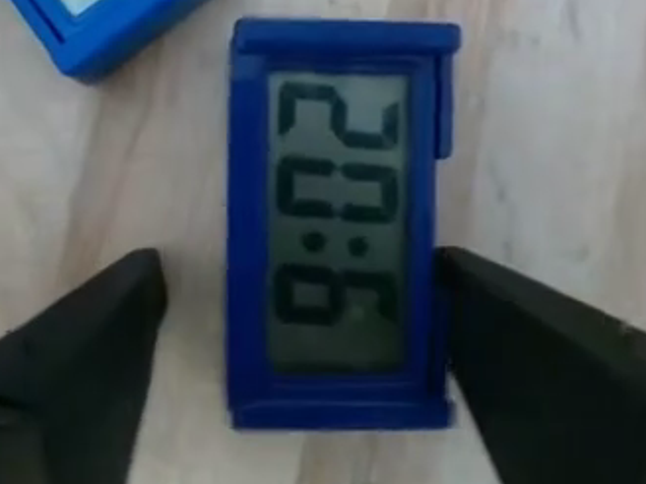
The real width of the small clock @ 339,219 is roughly 28 millimetres.
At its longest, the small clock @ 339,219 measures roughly 56 millimetres.
